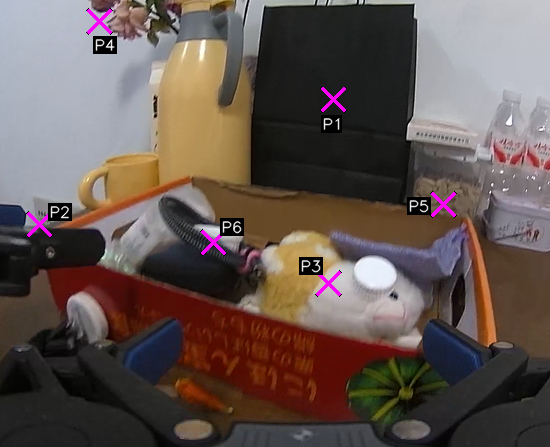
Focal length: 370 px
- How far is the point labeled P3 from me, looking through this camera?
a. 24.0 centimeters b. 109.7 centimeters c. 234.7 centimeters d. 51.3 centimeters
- a
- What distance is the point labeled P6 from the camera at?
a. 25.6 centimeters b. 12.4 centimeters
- a
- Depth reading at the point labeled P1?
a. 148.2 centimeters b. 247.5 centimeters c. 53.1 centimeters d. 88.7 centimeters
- c
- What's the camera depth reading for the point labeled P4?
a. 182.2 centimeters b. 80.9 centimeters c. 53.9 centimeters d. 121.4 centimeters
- b
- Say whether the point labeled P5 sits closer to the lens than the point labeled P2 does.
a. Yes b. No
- a
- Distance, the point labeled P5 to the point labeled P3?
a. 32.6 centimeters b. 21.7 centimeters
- a
